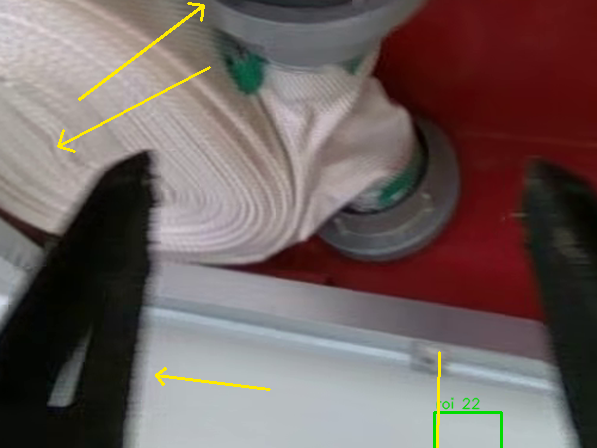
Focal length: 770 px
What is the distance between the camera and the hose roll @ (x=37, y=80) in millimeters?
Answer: Measured from the camera, the hose roll @ (x=37, y=80) is 342 mm away.
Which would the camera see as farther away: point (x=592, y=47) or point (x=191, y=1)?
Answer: Of the pair point (x=592, y=47) and point (x=191, y=1), the one farther out is point (x=592, y=47).
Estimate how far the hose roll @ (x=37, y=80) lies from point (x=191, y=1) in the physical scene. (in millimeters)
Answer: The hose roll @ (x=37, y=80) lies at a distance from point (x=191, y=1) of about 86 mm.
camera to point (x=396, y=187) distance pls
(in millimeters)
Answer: From the lens, point (x=396, y=187) is about 486 mm away.
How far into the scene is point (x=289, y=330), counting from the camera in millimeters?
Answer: Seen from the camera, point (x=289, y=330) lies at a depth of 471 mm.
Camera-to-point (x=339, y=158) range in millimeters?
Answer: The distance from the camera to point (x=339, y=158) is 446 mm.
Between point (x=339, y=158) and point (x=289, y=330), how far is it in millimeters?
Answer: Point (x=289, y=330) and point (x=339, y=158) are 109 mm apart.
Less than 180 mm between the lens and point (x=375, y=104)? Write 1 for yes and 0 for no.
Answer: 0
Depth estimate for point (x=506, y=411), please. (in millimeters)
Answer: The depth at point (x=506, y=411) is 443 mm.
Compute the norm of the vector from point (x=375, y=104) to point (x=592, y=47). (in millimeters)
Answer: Measured in 3D, the distance from point (x=375, y=104) to point (x=592, y=47) is 124 mm.
